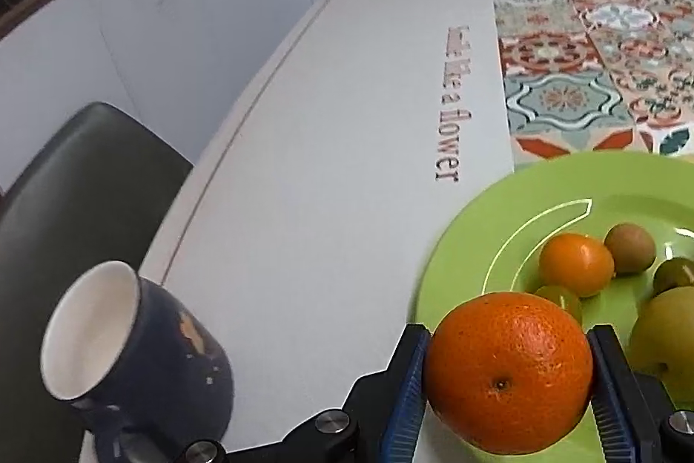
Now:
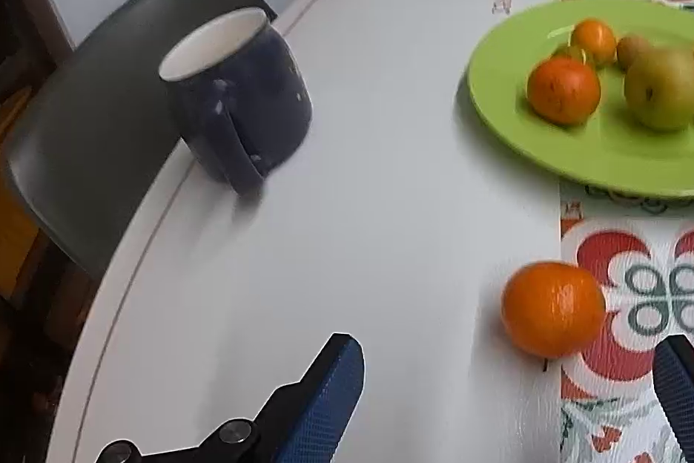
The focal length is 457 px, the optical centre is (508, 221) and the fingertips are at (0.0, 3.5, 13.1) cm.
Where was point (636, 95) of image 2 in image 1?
[646, 365]
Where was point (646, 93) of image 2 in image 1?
[659, 366]
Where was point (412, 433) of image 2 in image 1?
out of view
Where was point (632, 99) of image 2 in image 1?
[641, 365]
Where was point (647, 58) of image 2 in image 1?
[656, 311]
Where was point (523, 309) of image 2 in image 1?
out of view
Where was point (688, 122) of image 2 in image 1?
out of view
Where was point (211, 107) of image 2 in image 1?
[108, 446]
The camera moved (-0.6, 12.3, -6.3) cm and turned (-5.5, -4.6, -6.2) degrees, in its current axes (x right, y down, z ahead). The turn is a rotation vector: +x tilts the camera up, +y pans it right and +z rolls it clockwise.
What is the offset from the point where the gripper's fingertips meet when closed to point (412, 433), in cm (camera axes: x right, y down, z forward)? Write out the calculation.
Match in image 1: out of view, so can't triangulate
Estimated depth ≈ 16.6 cm
Right of the camera ≈ -3.8 cm
Down from the camera ≈ 8.5 cm
From the fingertips = (right, down, depth) − fingertips = (-3.8, 8.5, 16.6) − (0.0, 3.5, 13.1) = (-3.8, 5.0, 3.5) cm
Between the fingers? no
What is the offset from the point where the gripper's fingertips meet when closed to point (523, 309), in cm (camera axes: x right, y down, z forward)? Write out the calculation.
Match in image 1: out of view, so can't triangulate
Estimated depth ≈ 16.3 cm
Right of the camera = (x − centre x) × depth / focal length = (523 − 508) × 16.3 / 457 = 0.5 cm
Down from the camera = (y − centre y) × depth / focal length = (309 − 221) × 16.3 / 457 = 3.1 cm
From the fingertips = (right, down, depth) − fingertips = (0.5, 3.1, 16.3) − (0.0, 3.5, 13.1) = (0.5, -0.4, 3.2) cm
Between the fingers? no
